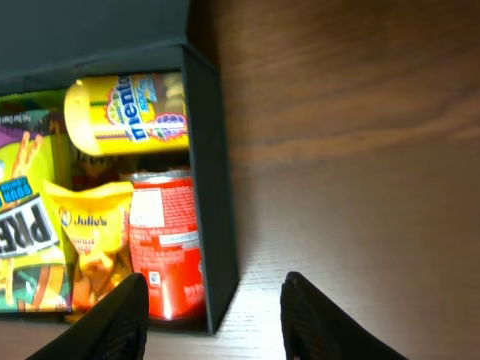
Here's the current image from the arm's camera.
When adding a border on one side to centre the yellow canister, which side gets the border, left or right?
left
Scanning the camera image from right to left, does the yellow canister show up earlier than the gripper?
no
